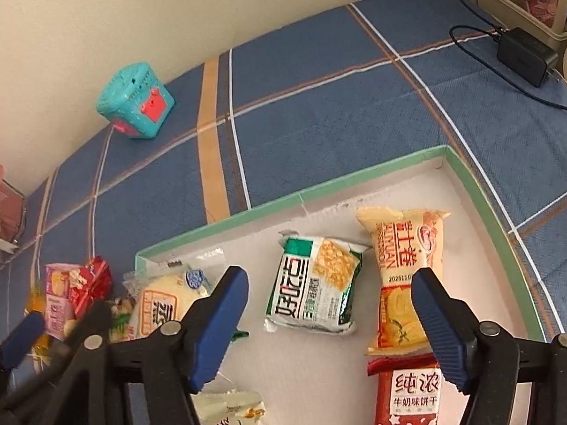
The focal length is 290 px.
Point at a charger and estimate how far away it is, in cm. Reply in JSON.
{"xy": [526, 56], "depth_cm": 23.7}
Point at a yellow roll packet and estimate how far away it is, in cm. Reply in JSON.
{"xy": [404, 267], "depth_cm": 16.5}
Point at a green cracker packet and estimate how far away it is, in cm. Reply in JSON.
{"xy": [317, 293], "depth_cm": 18.2}
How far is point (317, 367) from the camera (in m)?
0.182
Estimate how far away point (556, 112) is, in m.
0.232
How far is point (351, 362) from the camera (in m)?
0.179
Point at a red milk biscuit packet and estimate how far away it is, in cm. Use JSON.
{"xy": [409, 403], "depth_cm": 13.9}
